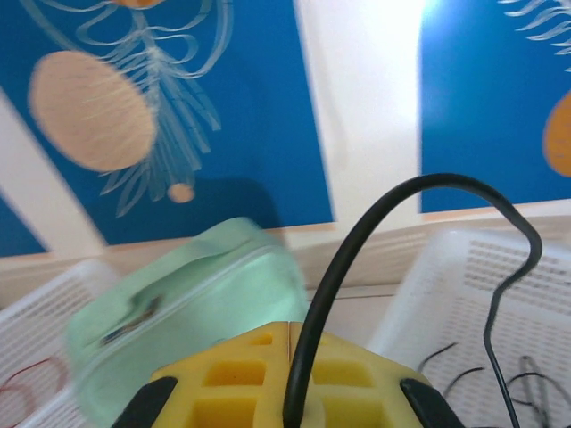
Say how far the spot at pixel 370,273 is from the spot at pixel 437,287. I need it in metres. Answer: 0.119 m
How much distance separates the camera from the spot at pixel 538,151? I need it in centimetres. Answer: 43.6 cm
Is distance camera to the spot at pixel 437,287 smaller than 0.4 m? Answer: no
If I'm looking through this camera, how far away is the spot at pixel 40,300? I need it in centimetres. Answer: 61.3 cm
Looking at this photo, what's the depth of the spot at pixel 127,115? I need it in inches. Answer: 18.6 in
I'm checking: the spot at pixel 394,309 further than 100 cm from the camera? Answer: no
